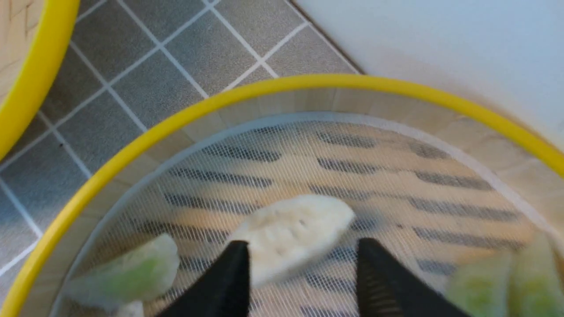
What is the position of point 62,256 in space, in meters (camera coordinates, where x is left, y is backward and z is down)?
(0.094, -0.165, 0.037)

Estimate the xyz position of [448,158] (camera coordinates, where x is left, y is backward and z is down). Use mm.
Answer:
(-76, -193, -4)

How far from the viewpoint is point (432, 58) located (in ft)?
0.637

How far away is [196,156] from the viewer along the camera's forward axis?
0.656 ft

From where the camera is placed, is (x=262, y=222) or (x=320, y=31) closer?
(x=262, y=222)

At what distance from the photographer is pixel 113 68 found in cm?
23.0

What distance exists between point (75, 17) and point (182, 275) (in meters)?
0.118

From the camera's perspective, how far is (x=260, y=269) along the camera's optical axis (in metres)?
0.178

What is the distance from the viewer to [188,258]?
0.190 m

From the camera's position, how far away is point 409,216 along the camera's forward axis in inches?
7.33

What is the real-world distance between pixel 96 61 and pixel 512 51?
0.213 meters

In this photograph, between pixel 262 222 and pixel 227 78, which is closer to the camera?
pixel 262 222

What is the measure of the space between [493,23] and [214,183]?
0.465ft

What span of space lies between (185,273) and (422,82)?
0.151m

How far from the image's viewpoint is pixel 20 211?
0.210 metres

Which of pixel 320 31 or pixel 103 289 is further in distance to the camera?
pixel 320 31

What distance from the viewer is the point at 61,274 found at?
0.170 meters

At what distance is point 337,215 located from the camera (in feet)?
0.601

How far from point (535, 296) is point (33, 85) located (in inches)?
8.48

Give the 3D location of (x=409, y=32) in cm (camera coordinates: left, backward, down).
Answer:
(-5.8, -19.6, -6.5)

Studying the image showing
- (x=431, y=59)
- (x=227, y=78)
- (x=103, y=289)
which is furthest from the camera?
(x=227, y=78)

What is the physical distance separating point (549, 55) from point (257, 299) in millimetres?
155

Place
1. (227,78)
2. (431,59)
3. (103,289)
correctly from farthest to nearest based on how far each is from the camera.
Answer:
1. (227,78)
2. (431,59)
3. (103,289)
